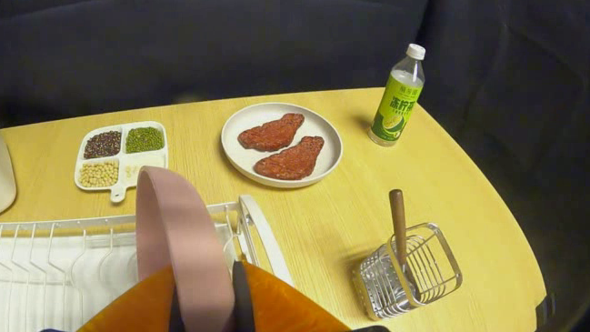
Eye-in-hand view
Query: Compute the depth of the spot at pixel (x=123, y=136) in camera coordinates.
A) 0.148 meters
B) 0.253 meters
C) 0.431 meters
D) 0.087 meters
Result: C) 0.431 meters
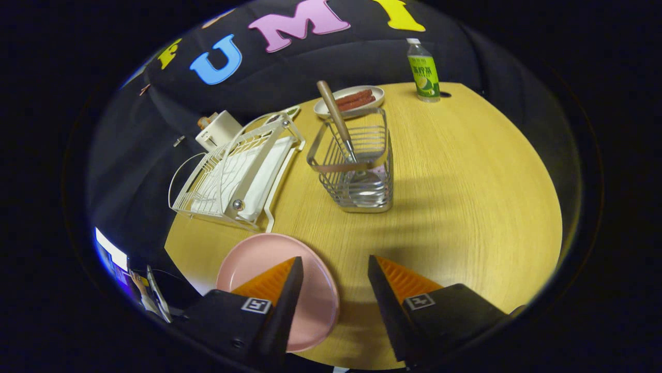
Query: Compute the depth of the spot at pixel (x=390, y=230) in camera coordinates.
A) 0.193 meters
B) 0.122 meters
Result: A) 0.193 meters
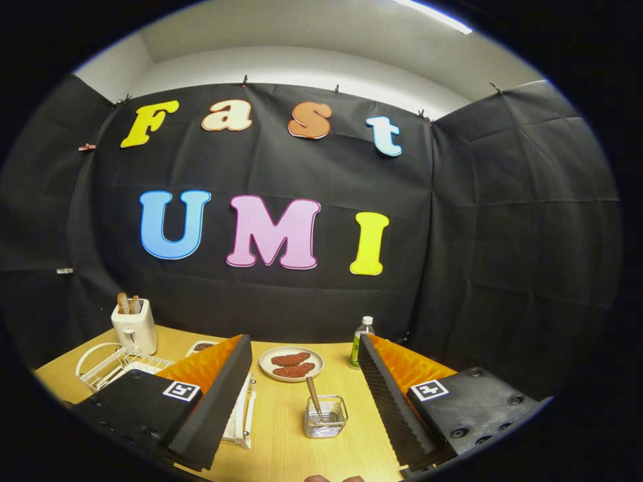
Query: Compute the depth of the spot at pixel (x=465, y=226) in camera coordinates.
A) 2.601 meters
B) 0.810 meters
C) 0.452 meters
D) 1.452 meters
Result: B) 0.810 meters
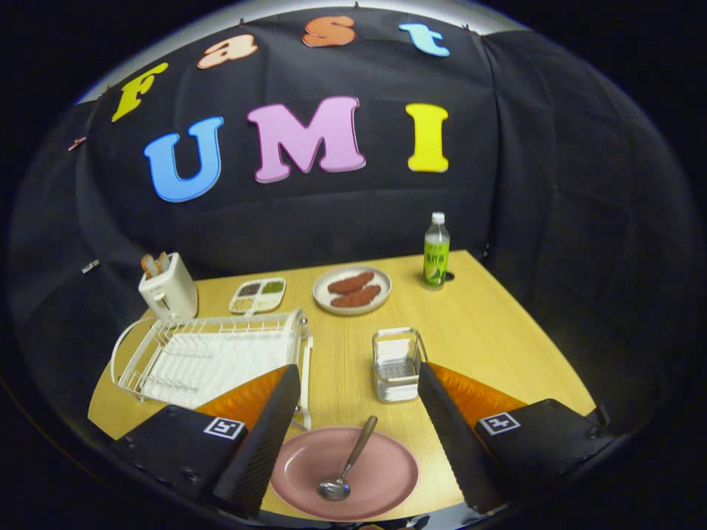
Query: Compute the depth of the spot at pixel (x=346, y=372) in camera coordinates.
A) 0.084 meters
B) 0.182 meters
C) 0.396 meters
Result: C) 0.396 meters
